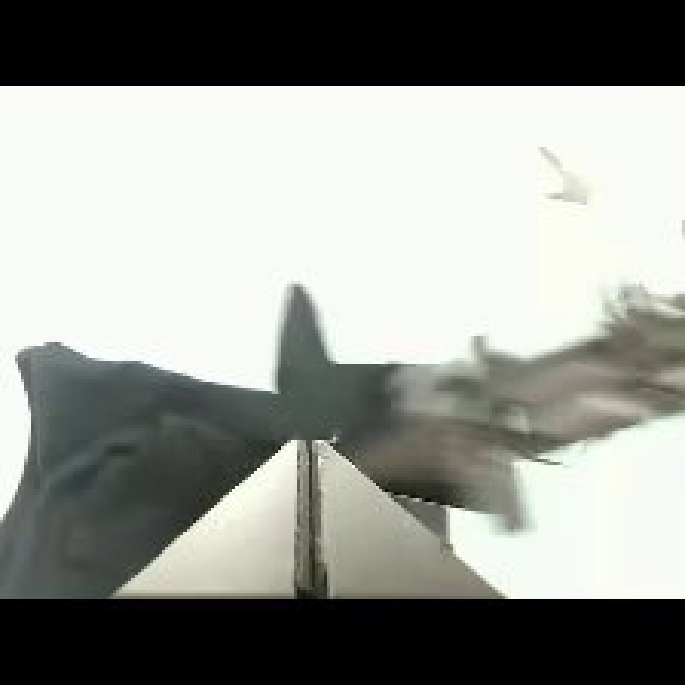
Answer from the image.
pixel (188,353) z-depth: 50.8 cm
